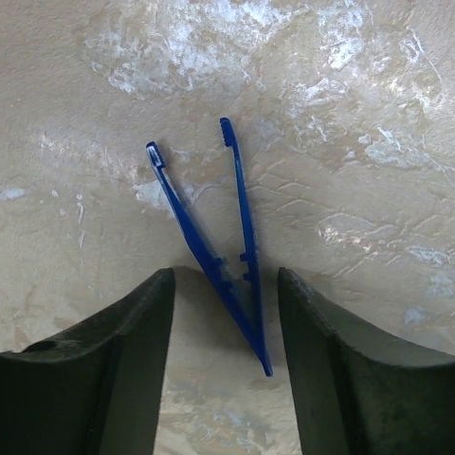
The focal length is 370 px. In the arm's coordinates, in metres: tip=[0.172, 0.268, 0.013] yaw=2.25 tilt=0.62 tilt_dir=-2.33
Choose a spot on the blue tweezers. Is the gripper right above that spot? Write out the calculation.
Blue tweezers: at (247, 313)
Where the gripper would land: (226, 274)
Gap right in the picture ≈ 0.008 m
Gap up in the picture ≈ -0.018 m
Picture right, in the arm's axes = (cos(yaw), sin(yaw)) = (cos(2.25), sin(2.25)) = (-0.628, 0.778)
Picture up, in the arm's axes = (-sin(yaw), cos(yaw)) = (-0.778, -0.628)
Move = gap right * picture right + gap up * picture up = 0.008 * (-0.628, 0.778) + (-0.018) * (-0.778, -0.628) = (0.009, 0.018) m
Target = tip + move = (0.172, 0.268) + (0.009, 0.018) = (0.181, 0.286) m
Length of the move = sqrt(0.009^2 + 0.018^2) = 0.02012 m
Lined up (within 0.02 m)? 0.02012 >= 0.02, so no
